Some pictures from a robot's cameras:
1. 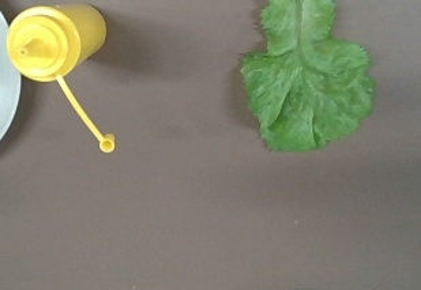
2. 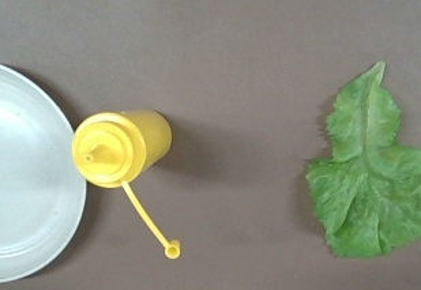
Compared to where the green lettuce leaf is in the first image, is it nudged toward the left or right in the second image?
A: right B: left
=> A
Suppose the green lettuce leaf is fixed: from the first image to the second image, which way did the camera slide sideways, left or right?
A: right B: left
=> B
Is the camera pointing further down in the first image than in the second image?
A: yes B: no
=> A
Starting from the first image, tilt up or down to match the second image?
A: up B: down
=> A
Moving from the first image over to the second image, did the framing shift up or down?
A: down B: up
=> B
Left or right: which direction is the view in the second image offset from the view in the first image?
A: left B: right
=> A
